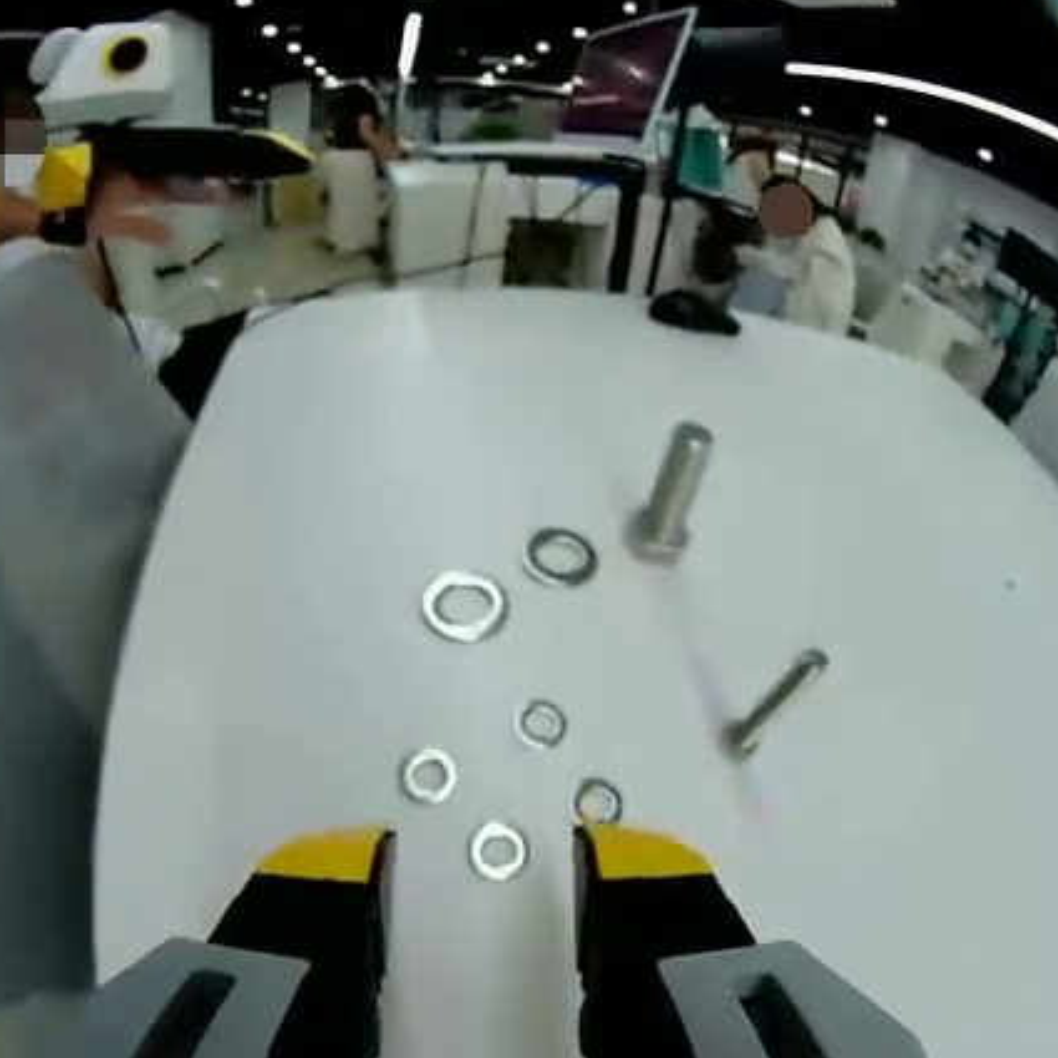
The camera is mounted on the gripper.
**2 in of clearance, enough for the small washer at (456, 583)? Answer in JSON.**
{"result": true}

